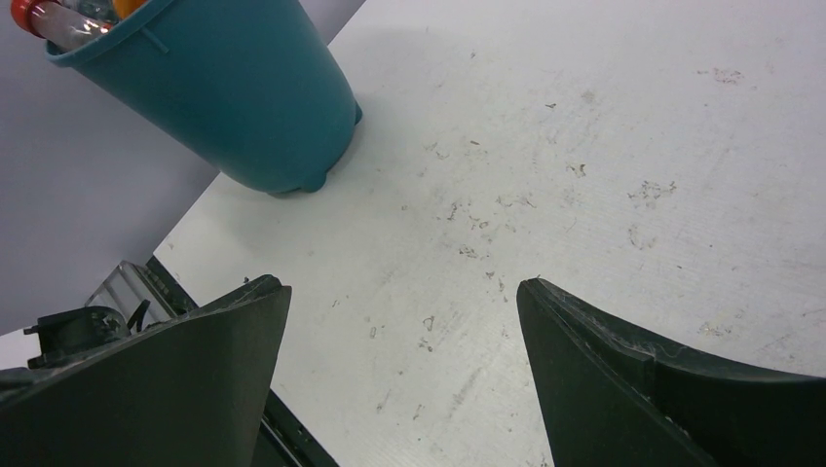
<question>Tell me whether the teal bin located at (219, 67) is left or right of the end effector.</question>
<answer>left</answer>
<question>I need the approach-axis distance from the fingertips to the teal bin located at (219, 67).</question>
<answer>275 mm</answer>
